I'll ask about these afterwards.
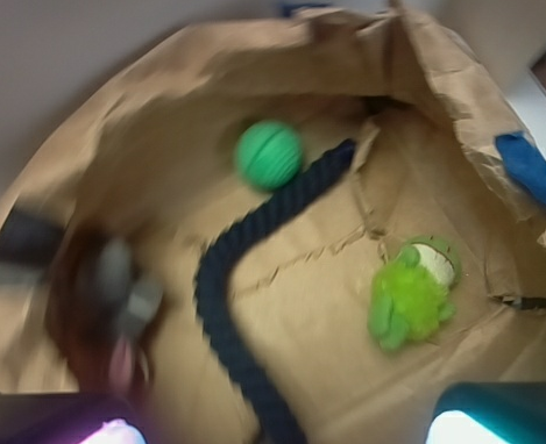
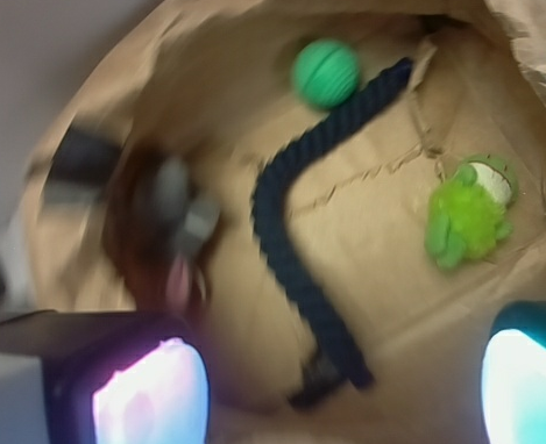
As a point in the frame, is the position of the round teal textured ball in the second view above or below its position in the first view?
above
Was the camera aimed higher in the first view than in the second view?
yes
